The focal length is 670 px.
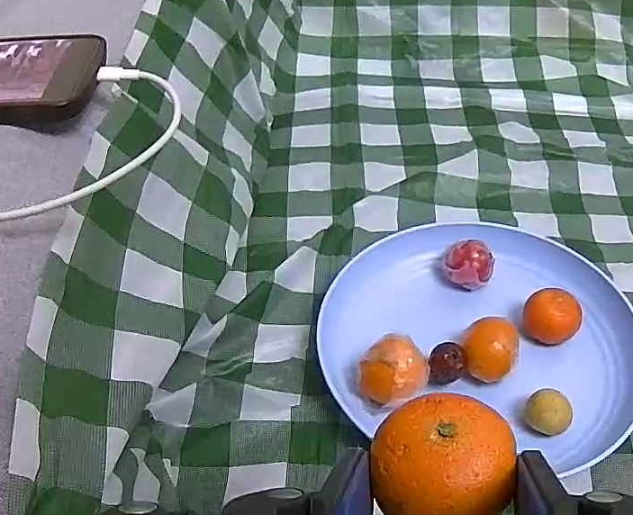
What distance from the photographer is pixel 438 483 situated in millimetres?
133

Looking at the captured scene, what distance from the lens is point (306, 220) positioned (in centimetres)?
49.5

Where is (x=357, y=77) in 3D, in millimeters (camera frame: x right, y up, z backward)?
(35, 175, -637)

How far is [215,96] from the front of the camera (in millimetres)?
482

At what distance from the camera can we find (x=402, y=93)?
616 mm

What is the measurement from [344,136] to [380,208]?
0.099 m

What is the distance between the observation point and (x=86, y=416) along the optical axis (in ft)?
0.800

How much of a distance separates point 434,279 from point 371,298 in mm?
48

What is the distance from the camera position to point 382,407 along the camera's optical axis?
1.194 feet

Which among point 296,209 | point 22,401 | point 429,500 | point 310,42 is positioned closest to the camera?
point 429,500

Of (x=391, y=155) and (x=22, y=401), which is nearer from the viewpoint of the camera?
(x=22, y=401)

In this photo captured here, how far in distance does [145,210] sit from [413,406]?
0.813ft

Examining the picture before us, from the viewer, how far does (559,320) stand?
389 mm

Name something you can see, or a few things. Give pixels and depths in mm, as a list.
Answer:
- large orange (445, 477): 134 mm
- blue plate (625, 414): 344 mm

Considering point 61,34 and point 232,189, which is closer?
point 61,34

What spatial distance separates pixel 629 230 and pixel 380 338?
0.232m

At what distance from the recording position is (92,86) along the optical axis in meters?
0.339

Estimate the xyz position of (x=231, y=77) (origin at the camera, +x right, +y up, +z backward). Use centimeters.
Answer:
(-6.8, 13.8, -50.5)
